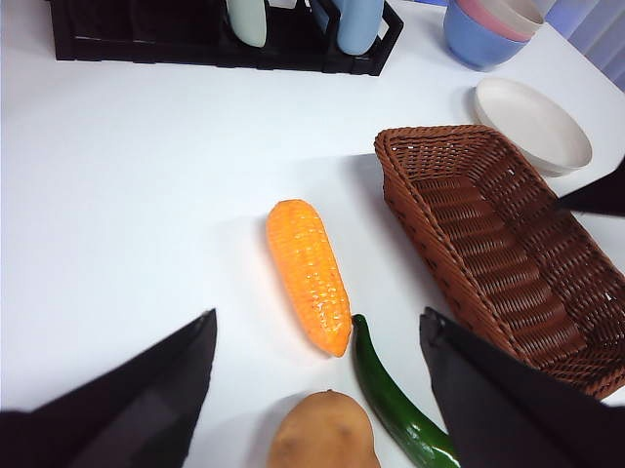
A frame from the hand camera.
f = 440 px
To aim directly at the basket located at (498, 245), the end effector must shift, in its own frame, down.
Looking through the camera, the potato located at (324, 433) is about 10.0 inches away.
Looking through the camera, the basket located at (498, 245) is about 18.4 inches away.
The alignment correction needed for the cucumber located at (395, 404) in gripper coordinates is 2.1 inches right and 6.0 inches down.
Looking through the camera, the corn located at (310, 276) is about 13.3 inches away.
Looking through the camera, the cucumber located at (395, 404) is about 12.5 inches away.
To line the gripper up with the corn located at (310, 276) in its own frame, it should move 0.3 inches left and 3.0 inches down.
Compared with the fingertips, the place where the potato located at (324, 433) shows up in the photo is lower.
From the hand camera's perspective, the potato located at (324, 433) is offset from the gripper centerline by 4.8 inches down.
